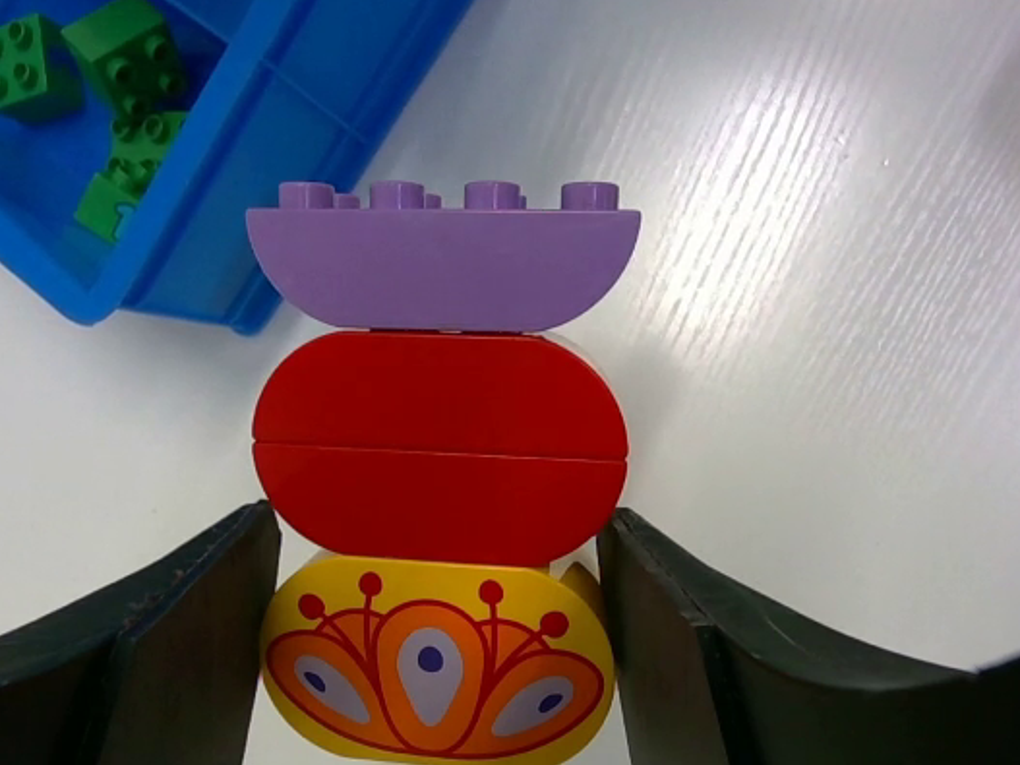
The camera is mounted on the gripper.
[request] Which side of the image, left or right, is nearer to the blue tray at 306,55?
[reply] Left
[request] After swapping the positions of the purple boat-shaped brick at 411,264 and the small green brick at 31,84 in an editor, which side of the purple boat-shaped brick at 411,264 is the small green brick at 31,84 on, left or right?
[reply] Right
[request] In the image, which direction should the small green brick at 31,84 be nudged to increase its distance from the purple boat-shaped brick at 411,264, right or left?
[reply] Left
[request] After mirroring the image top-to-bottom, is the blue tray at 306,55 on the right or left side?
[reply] Left
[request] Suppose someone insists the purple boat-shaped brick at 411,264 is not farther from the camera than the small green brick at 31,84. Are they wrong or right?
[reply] Right
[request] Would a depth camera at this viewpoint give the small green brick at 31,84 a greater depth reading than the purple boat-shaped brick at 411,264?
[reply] Yes
